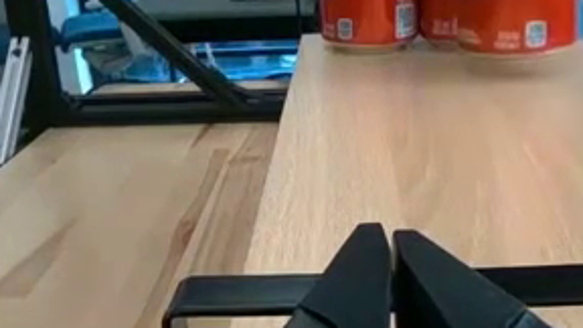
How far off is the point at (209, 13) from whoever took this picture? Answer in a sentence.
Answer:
The depth of the point at (209, 13) is 117.6 centimetres.
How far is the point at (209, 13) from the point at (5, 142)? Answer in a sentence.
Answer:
The Euclidean distance from the point at (209, 13) to the point at (5, 142) measures 54.8 centimetres.
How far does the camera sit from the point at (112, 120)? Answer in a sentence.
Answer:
From the look of it, the point at (112, 120) is 79.6 centimetres from the camera.
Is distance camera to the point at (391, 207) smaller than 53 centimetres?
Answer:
Yes.
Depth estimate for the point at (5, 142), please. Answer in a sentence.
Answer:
In this image, the depth of the point at (5, 142) is roughly 71.1 centimetres.
